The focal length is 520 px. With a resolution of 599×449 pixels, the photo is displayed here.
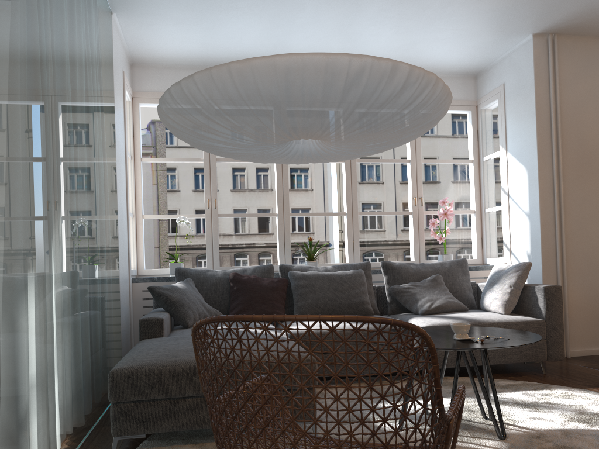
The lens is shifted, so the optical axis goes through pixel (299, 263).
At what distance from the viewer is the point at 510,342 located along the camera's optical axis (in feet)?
7.52

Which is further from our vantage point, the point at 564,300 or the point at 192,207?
the point at 192,207

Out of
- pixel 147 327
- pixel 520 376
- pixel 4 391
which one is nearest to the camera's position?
pixel 4 391

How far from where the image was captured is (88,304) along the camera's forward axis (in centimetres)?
280

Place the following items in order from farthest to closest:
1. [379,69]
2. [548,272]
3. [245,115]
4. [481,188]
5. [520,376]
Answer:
[481,188], [548,272], [520,376], [245,115], [379,69]

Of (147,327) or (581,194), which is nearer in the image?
(147,327)

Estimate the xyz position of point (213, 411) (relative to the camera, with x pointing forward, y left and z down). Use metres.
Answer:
(1.43, 0.24, 0.41)

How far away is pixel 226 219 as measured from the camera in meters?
60.4

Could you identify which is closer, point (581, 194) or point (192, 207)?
point (581, 194)

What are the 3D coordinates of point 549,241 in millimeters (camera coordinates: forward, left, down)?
(4449, -2151, -186)

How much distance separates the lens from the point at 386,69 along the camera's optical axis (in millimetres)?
2026

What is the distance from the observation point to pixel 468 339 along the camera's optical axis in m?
2.41

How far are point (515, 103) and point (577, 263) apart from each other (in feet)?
5.08

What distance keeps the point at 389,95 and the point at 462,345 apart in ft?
3.63

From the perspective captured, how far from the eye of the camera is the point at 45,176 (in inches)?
83.4

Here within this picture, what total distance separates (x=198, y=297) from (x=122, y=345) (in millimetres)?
658

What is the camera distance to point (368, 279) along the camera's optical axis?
4.49m

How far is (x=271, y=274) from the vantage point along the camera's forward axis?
4.38 meters

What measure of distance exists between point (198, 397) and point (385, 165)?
2133 inches

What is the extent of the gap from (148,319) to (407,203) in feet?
172

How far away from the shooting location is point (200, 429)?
2.70 m

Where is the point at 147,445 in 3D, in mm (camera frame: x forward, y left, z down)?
(2474, 729, 873)

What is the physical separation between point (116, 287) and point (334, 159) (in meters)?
1.83
